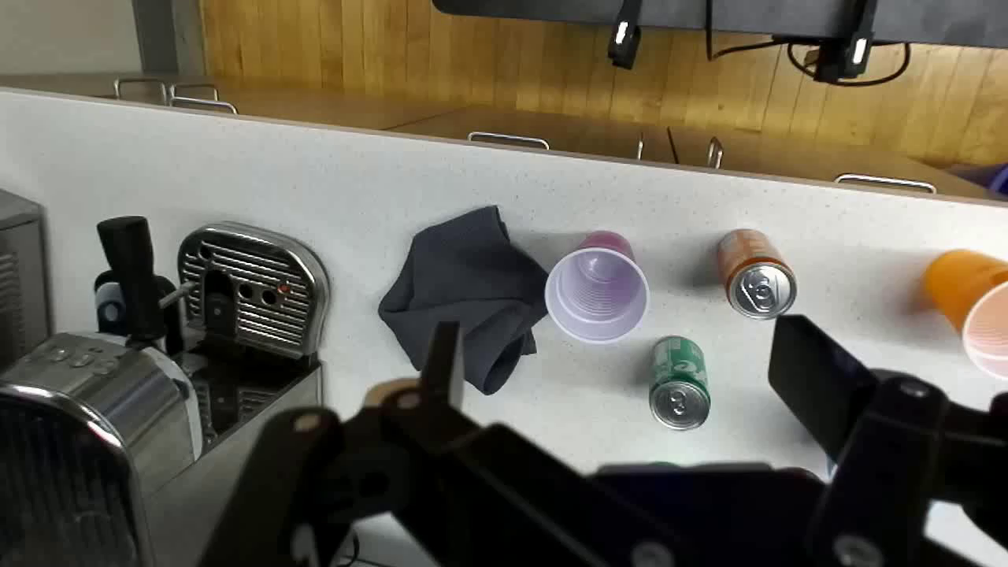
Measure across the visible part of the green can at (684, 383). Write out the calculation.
Actual span ≈ 5.0 cm
Edges: (653, 383), (707, 383)
Span in pixels = 707 - 653 = 54 px
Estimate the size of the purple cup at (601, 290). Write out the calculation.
Actual span ≈ 9.5 cm
Edges: (560, 327), (634, 262)
Span in pixels = √((634 - 560)² + (327 - 262)²) = 98 px
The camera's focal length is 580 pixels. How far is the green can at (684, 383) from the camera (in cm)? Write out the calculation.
Depth = focal length · actual span / span in pixels = 580 · 5.0 / 54 = 53.7 cm
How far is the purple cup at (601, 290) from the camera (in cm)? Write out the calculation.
Depth = focal length · actual span / span in pixels = 580 · 9.5 / 98 = 56.2 cm
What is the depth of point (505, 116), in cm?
155.7
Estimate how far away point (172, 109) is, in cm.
69.5
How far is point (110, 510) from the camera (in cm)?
45.4
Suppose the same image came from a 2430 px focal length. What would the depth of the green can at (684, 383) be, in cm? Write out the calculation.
Depth = focal length · actual span / span in pixels = 2430 · 5.0 / 54 = 225.0 cm
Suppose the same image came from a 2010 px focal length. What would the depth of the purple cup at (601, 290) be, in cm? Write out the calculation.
Depth = focal length · actual span / span in pixels = 2010 · 9.5 / 98 = 194.8 cm
